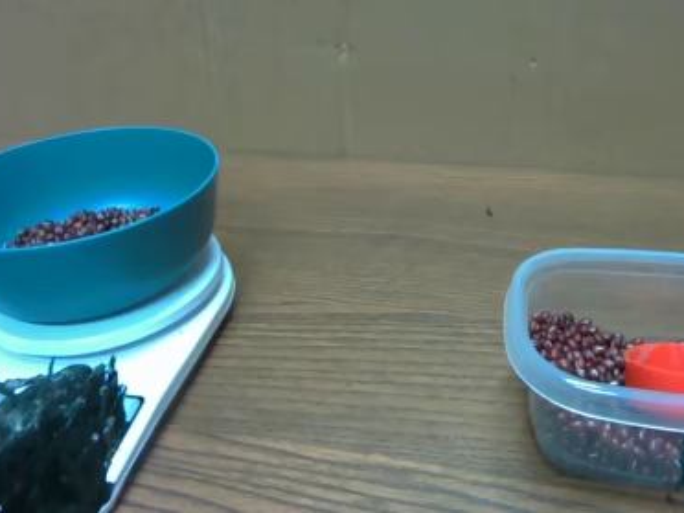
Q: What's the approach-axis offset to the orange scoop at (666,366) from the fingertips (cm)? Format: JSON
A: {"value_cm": 15.5}
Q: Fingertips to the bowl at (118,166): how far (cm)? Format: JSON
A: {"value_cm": 40.8}
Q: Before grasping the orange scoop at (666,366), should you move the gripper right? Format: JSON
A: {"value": true}
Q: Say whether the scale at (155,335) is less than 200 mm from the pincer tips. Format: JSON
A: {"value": false}
